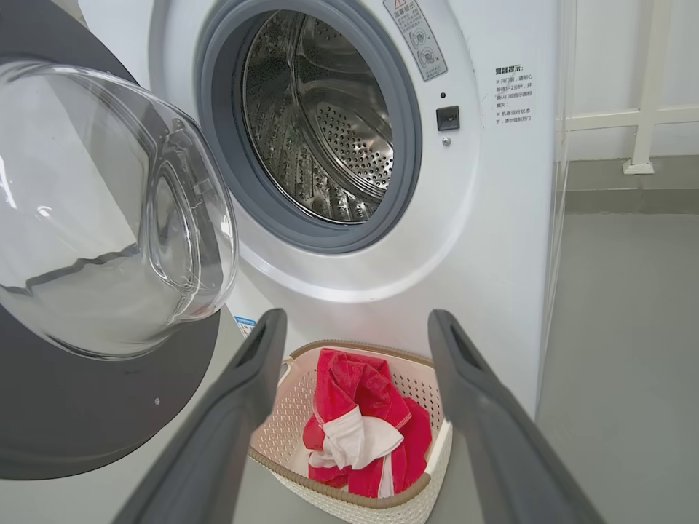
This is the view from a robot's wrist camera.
Depth order question: does the surface at [95, 479] come after the surface at [188, 56] going away from the camera? -> yes
Camera distance of the surface at [402, 486] (mm)? Tell me briefly. -> 466 mm, roughly.
The clothes at [360, 392] or the surface at [156, 327]: which one is farther away from the camera? Tell me briefly. -> The clothes at [360, 392].
Which is closest to the camera between the surface at [252, 119] and the surface at [659, 200]? Tell me briefly. -> The surface at [252, 119], by the look of it.
Quick one: depth of the surface at [249, 504] (mm)? Answer in a sentence. -> It's 549 mm away.
